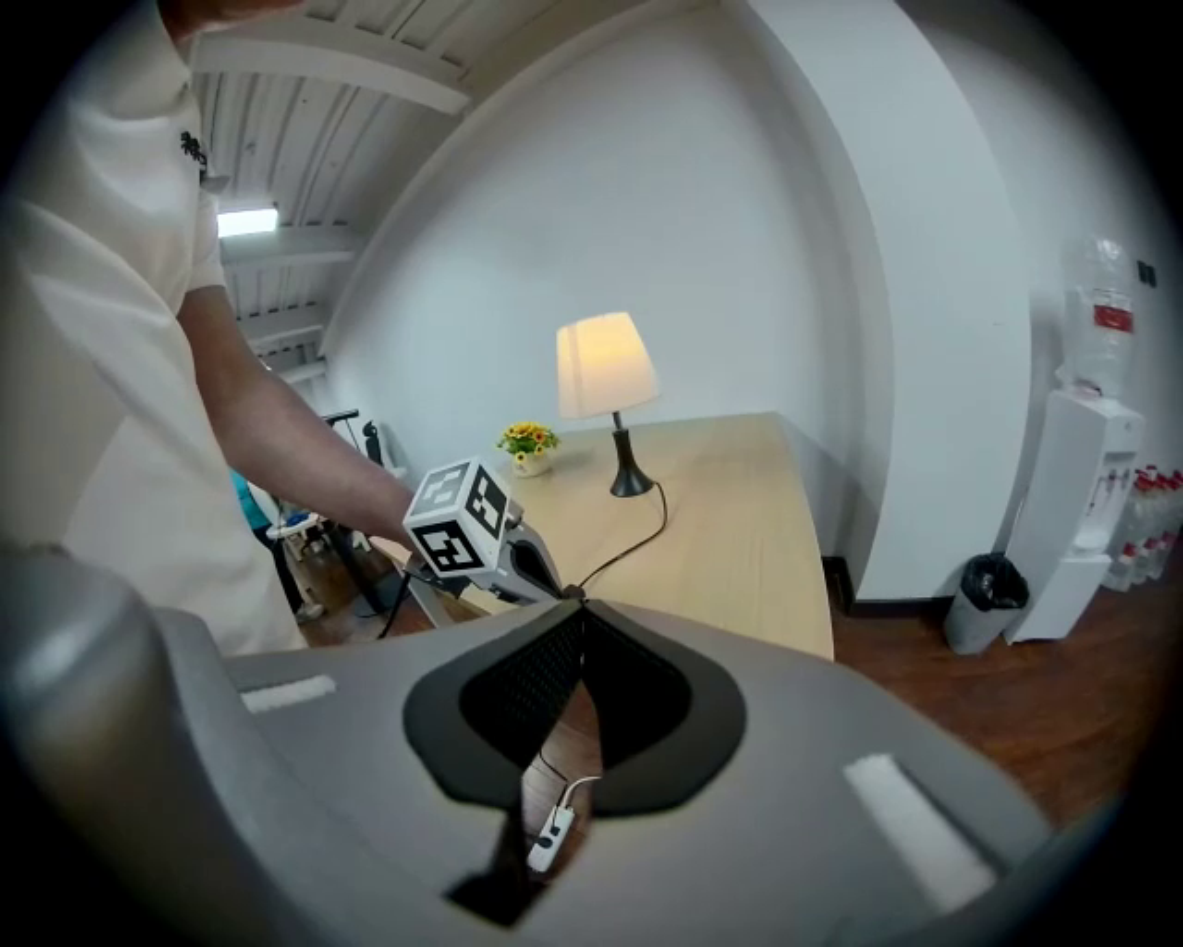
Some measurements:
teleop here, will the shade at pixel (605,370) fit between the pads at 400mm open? Yes
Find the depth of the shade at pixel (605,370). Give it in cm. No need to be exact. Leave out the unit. 46
